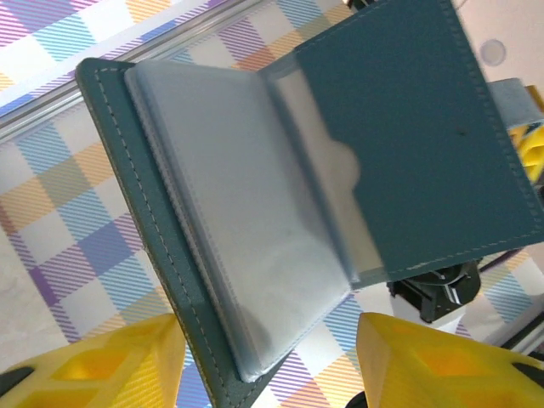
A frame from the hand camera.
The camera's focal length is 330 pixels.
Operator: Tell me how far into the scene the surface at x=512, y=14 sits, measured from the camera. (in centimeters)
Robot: About 153.4 centimeters.
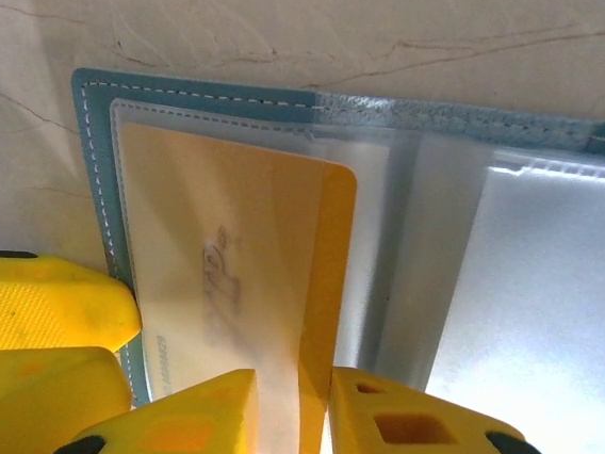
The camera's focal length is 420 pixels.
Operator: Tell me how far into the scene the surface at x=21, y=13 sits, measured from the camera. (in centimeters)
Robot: About 9.6 centimeters.
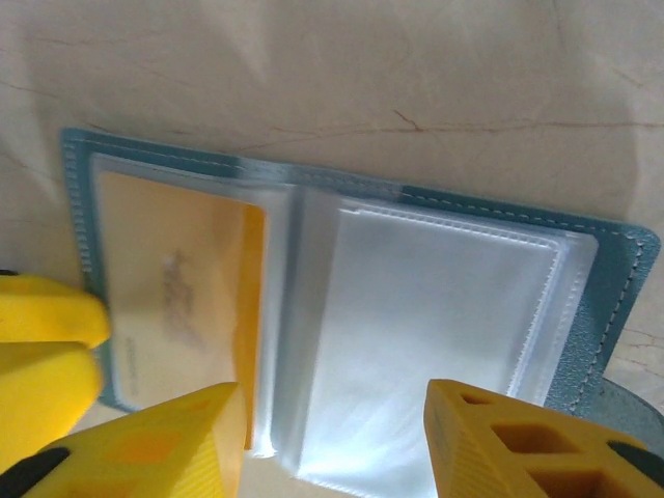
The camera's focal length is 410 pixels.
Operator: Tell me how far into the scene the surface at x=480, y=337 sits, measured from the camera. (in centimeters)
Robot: About 10.3 centimeters.
